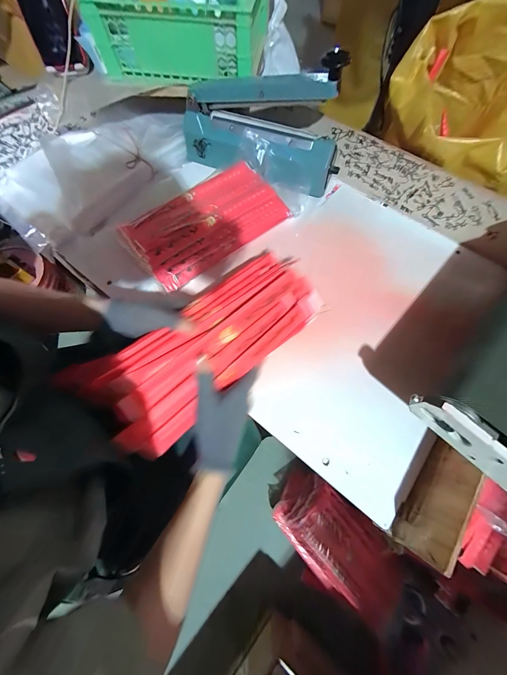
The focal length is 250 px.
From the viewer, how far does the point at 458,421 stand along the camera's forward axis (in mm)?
240

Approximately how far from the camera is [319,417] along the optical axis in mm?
367

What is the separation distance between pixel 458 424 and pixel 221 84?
2.086 ft

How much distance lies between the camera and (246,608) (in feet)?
2.16

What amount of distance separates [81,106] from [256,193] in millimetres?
423

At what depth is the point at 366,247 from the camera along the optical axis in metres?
0.54

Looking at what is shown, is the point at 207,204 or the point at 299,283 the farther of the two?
the point at 207,204

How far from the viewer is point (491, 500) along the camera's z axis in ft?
1.20

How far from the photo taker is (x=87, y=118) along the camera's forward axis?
0.56 m

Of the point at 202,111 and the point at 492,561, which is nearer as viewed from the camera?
the point at 492,561

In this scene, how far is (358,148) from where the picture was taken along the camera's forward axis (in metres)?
0.47

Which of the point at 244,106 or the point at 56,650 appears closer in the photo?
the point at 56,650

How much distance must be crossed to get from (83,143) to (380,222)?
0.66m

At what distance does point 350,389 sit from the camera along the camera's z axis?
0.38 metres

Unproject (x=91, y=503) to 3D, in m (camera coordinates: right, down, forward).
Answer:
(-0.141, 0.145, 0.214)

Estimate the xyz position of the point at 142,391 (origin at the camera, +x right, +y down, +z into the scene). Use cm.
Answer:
(-13.3, 6.5, 29.6)

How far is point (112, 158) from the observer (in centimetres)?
51.0

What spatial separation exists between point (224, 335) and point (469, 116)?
2.448ft

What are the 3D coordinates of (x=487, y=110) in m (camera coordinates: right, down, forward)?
(0.485, -0.470, 0.510)

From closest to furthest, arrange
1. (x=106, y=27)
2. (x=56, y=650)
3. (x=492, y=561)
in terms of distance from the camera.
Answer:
1. (x=56, y=650)
2. (x=492, y=561)
3. (x=106, y=27)

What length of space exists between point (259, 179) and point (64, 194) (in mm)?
393

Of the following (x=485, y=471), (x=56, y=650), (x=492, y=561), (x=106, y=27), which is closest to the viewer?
(x=56, y=650)

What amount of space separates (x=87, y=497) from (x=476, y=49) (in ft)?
2.88
